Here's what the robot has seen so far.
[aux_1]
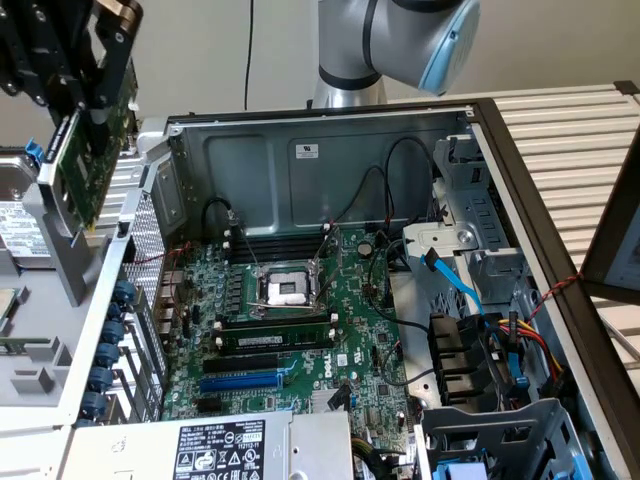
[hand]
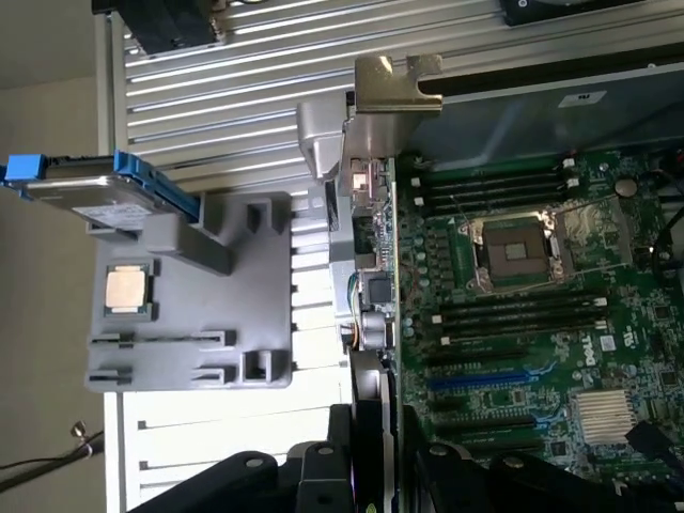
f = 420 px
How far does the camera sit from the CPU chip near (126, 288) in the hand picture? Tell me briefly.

Somewhere near 17.1 in.

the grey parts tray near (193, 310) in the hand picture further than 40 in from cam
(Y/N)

N.

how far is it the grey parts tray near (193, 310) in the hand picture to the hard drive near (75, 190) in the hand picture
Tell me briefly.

~6.5 in

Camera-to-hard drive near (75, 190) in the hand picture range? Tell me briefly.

About 12.9 in from the camera.

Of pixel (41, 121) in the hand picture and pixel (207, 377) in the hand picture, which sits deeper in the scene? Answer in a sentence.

Pixel (41, 121) in the hand picture is the farther one.

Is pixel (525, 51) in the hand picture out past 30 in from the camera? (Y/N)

N.

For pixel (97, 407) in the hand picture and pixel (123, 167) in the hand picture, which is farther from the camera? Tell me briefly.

pixel (97, 407) in the hand picture

